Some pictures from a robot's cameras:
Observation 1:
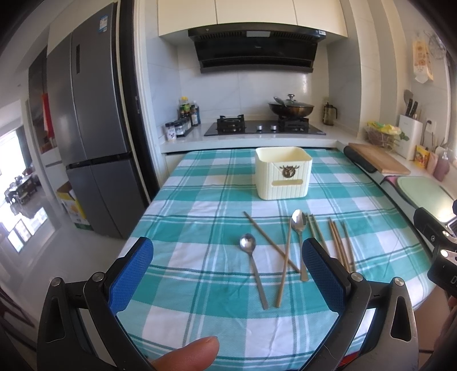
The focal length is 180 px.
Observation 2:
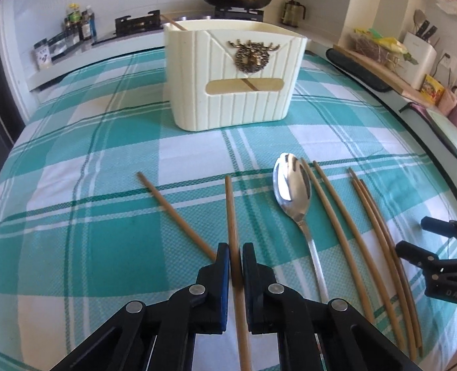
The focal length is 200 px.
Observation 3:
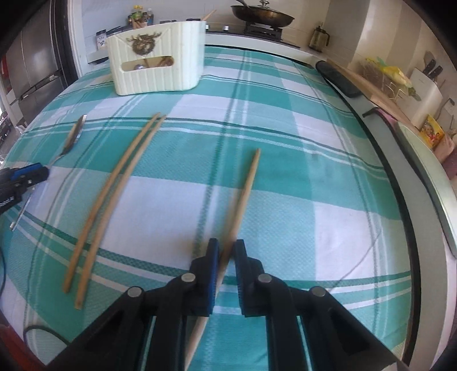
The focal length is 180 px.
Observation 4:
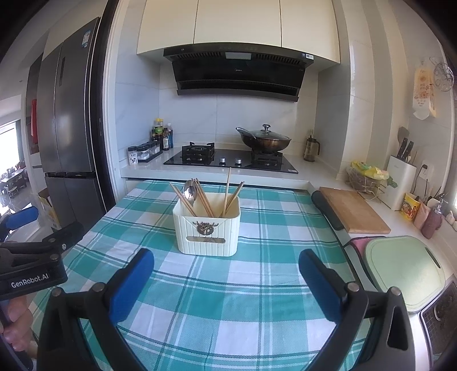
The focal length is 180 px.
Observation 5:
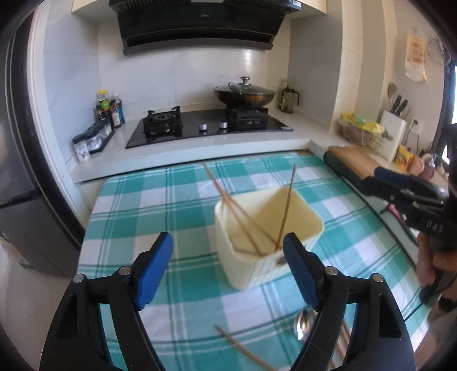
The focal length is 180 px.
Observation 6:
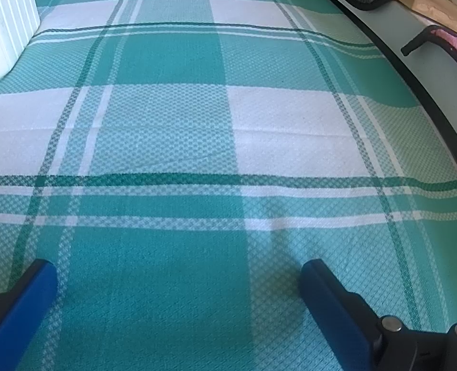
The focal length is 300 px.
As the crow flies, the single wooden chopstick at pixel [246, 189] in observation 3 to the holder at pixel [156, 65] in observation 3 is 9.6 in.
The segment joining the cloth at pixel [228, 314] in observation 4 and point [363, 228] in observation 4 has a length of 18.4 in.
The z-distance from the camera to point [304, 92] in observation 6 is 7.4 in.
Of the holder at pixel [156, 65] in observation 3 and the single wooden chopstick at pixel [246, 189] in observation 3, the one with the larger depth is the holder.
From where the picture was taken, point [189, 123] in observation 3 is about 7.9 in away.
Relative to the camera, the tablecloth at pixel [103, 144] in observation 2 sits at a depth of 8.9 in.
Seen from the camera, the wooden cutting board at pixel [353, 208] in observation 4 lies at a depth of 21.0 in.
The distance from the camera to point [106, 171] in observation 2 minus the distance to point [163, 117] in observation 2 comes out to -2.6 in.
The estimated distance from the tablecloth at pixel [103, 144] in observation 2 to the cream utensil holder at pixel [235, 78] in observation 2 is 7.1 in.
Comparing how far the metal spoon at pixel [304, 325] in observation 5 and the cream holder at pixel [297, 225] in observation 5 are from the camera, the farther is the cream holder.
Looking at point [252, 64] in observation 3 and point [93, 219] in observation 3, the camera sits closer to point [93, 219] in observation 3.
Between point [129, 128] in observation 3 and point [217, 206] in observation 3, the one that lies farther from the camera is point [129, 128] in observation 3.
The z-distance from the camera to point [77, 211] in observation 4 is 39.2 in.
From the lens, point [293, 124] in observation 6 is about 6.6 in away.
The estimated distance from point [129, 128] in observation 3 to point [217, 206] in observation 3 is 6.4 in.
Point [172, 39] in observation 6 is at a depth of 8.3 in.
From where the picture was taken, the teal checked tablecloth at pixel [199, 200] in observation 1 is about 21.8 in away.
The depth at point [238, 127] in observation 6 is 6.3 in.
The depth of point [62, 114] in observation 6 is 5.9 in.
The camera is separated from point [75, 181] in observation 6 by 5.0 in.
